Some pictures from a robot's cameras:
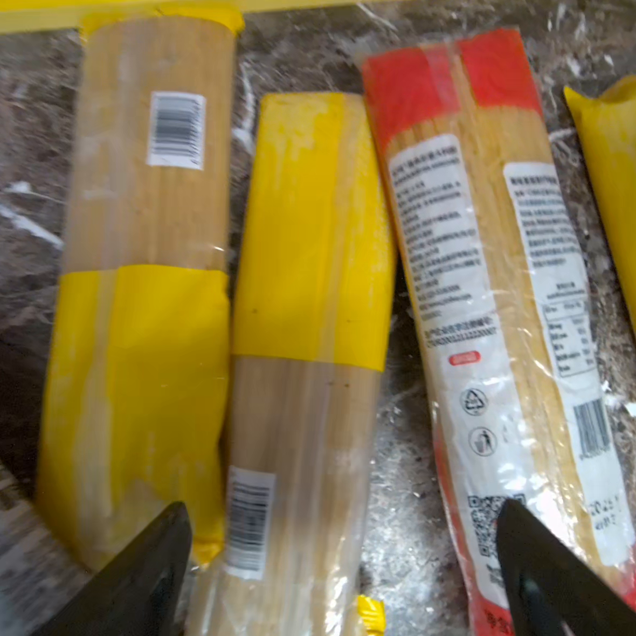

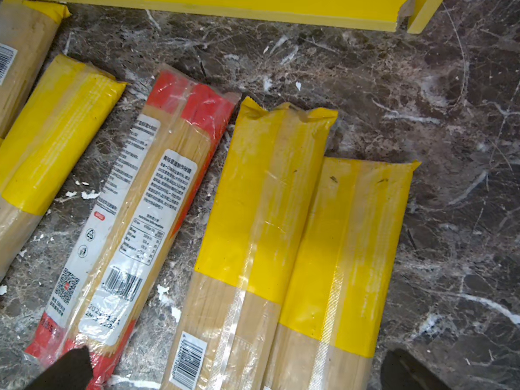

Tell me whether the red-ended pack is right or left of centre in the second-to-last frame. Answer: right
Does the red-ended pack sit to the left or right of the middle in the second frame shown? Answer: left
